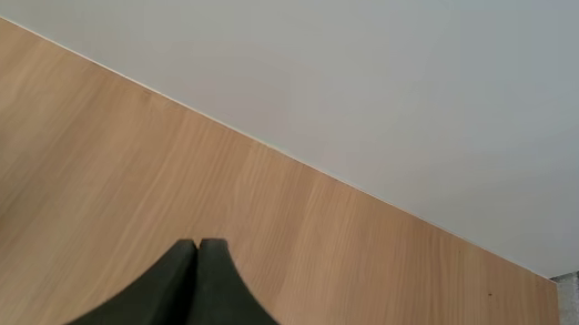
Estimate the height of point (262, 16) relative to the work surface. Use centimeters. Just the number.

16.9

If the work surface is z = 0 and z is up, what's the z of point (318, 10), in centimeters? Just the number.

19.9

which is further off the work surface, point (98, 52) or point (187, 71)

point (187, 71)

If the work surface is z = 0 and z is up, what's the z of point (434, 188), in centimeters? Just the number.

6.3

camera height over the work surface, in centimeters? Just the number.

41.3

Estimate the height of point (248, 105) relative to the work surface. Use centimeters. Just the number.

5.2

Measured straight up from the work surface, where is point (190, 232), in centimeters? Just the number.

0.0

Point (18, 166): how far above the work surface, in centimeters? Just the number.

0.0

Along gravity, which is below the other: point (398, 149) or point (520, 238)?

point (520, 238)

